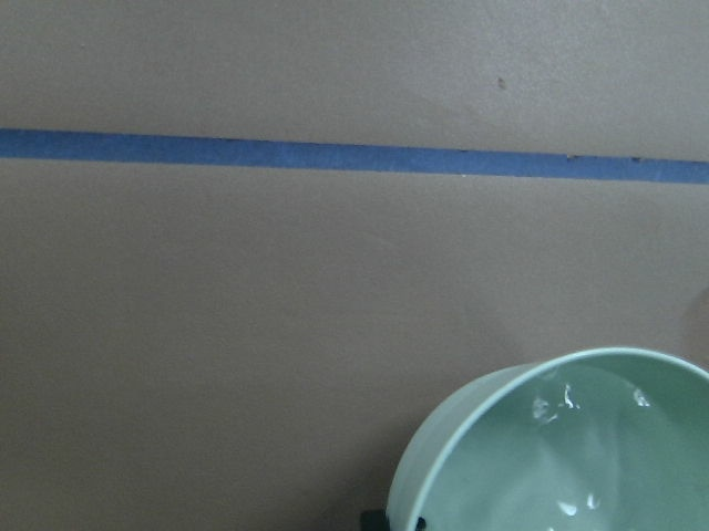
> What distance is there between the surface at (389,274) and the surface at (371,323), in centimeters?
As the crow flies, the surface at (389,274) to the surface at (371,323) is 1.9 cm.
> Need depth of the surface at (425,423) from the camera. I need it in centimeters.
The depth of the surface at (425,423) is 18.6 cm.
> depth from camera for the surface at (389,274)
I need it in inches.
The camera sees the surface at (389,274) at a depth of 7.6 in.
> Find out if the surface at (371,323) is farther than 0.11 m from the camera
yes
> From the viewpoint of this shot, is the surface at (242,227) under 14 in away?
yes
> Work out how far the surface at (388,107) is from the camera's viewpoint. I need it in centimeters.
The distance between the lens and the surface at (388,107) is 19.7 cm.
